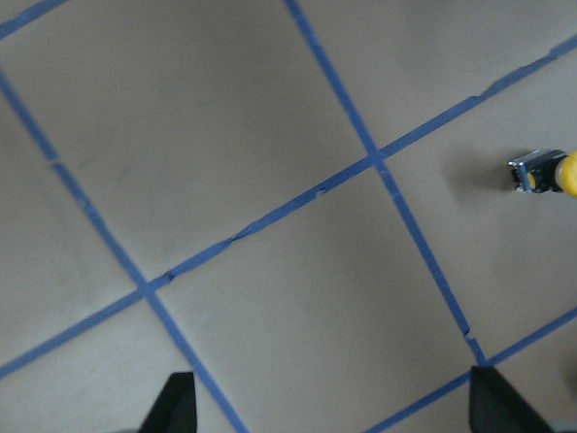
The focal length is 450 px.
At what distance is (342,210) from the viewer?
40.9cm

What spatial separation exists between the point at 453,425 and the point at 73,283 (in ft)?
1.293

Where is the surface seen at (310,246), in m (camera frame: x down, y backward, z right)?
(0.027, -0.412, 0.020)

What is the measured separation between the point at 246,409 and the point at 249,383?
0.026 meters

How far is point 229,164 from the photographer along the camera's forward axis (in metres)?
0.393

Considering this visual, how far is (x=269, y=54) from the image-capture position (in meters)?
0.381

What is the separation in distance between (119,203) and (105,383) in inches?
6.60

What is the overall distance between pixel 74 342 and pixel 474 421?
366mm

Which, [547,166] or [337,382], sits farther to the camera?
[337,382]

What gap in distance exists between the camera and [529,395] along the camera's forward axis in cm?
46.0

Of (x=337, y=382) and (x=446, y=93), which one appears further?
(x=337, y=382)

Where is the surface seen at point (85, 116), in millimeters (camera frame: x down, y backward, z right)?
(-83, -376, -168)

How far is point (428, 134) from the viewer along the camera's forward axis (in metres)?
0.405

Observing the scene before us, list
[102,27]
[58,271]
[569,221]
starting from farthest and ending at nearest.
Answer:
[569,221] → [58,271] → [102,27]

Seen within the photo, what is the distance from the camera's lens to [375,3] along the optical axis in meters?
0.382

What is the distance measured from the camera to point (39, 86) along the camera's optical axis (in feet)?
1.209

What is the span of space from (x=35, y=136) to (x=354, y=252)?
0.291 meters

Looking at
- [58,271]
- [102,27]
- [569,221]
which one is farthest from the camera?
[569,221]

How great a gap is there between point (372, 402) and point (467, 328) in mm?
119

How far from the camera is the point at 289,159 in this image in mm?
397

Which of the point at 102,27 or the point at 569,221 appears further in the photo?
the point at 569,221

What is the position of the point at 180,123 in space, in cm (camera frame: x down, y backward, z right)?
(-7.9, -38.3, -9.2)

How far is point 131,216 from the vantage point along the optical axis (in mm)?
392
